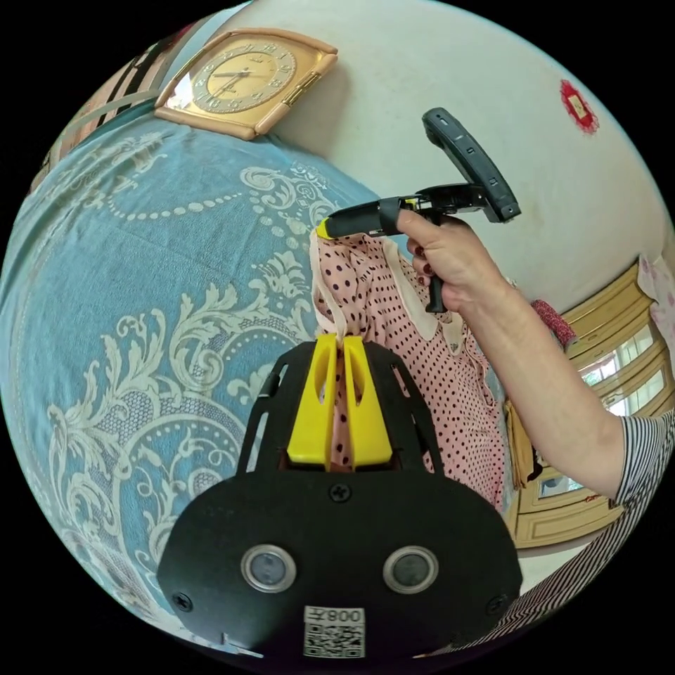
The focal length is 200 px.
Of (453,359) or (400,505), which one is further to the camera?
(453,359)

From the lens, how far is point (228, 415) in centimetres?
14.4

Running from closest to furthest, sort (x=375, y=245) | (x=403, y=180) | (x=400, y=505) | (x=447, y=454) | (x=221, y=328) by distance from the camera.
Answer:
(x=400, y=505) < (x=221, y=328) < (x=447, y=454) < (x=375, y=245) < (x=403, y=180)

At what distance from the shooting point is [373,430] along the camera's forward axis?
7.0 centimetres

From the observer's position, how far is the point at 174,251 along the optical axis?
155 mm

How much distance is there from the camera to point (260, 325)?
192mm

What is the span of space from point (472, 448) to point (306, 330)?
428 millimetres

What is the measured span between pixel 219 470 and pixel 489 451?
595mm

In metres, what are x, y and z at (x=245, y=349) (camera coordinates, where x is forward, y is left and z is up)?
(0.173, 0.089, -0.005)

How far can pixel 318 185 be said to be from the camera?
1.267ft

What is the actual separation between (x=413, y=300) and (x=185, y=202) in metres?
0.435

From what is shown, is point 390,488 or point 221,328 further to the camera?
point 221,328

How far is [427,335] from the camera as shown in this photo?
0.380 metres

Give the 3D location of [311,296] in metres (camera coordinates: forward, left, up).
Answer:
(0.247, 0.036, 0.061)

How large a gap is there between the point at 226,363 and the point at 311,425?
0.126 metres

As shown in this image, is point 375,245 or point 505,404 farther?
point 505,404

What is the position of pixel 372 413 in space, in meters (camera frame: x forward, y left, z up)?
(0.076, -0.013, -0.028)

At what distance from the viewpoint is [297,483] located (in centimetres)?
4.9

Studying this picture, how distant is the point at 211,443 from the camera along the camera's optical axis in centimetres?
12.6

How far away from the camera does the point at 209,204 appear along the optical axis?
20.0 centimetres

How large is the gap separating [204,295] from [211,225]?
111mm

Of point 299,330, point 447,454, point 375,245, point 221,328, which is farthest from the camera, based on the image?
point 375,245

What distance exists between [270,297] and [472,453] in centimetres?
49.1
